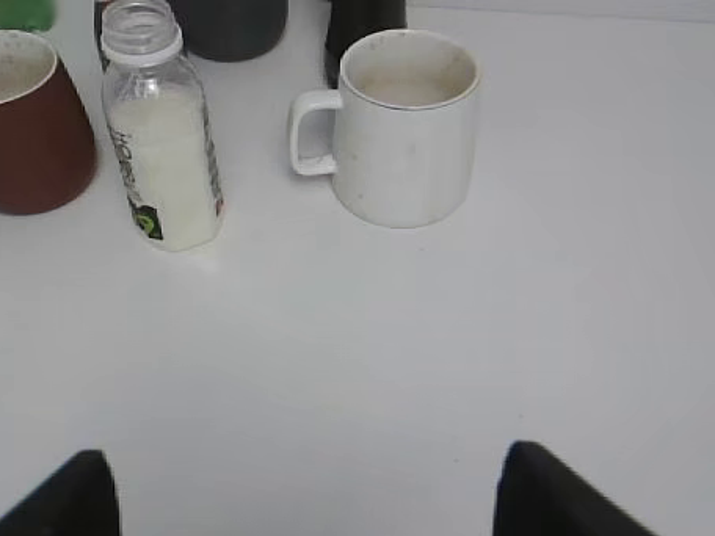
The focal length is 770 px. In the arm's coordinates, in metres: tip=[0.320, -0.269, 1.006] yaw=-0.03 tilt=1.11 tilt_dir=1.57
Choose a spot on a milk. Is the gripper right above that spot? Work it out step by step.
Milk: at (162, 132)
Where the gripper would land: below the image
Offset right in the image ≈ -0.077 m
Offset up in the image ≈ 0.282 m
Image right, in the arm's axes = (cos(yaw), sin(yaw)) = (cos(-0.03), sin(-0.03)) = (1.000, -0.030)
Image up, in the arm's axes = (-sin(yaw), cos(yaw)) = (0.030, 1.000)
Move = offset right × image right + offset up × image up = -0.077 × (1.000, -0.030) + 0.282 × (0.030, 1.000) = (-0.069, 0.284) m
New position = tip + move = (0.320, -0.269) + (-0.069, 0.284) = (0.251, 0.015) m
Distance to move = √((-0.069)² + 0.284²) = 0.292 m
Lined up (within 0.02 m)? 0.292 ≥ 0.02, so no
